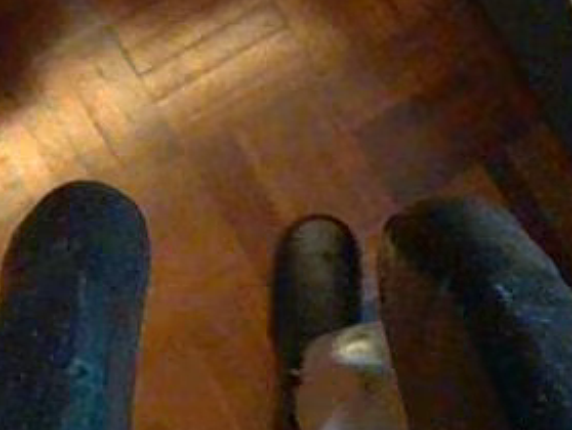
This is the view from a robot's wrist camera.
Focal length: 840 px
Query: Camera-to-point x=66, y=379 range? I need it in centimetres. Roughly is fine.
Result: 6cm or so.
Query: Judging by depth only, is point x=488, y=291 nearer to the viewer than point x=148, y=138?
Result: Yes.
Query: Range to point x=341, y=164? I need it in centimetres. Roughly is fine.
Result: Estimated at 66cm.
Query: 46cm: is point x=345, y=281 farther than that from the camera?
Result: Yes.
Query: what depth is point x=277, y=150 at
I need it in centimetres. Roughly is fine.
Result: Around 66cm.
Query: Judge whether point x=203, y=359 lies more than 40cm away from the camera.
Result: Yes.
